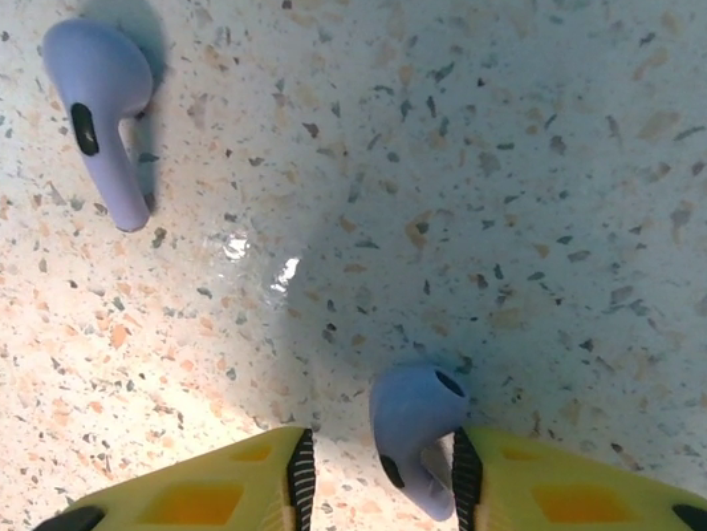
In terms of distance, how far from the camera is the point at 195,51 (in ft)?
0.268

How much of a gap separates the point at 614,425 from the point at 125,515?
75 mm

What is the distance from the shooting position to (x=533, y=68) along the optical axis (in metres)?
0.071

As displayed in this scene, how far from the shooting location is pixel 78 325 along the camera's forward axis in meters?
0.107

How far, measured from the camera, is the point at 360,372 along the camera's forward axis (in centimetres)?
9.4

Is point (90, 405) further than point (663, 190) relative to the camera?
Yes

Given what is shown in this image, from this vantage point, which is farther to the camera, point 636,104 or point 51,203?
point 51,203

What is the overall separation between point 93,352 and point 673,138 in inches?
4.35

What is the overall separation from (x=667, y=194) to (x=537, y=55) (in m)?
0.027

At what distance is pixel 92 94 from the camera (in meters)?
0.075

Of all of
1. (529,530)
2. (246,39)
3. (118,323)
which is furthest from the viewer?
(118,323)

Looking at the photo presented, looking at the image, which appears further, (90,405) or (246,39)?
(90,405)

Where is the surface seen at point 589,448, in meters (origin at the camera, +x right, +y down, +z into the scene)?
(0.041, 0.032, 0.088)

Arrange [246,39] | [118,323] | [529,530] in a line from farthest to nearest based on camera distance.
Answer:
[118,323] > [246,39] > [529,530]

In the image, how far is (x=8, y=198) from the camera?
0.100 metres

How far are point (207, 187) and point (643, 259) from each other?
7.1 centimetres

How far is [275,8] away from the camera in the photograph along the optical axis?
7.7cm

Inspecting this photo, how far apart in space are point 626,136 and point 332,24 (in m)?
0.045

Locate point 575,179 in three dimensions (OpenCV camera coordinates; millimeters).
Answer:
(32, -13, 74)

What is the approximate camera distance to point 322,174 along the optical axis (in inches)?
3.28

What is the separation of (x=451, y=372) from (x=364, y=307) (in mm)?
19

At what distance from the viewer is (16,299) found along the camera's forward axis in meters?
0.108

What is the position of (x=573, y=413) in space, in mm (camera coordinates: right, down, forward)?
(37, 25, 87)
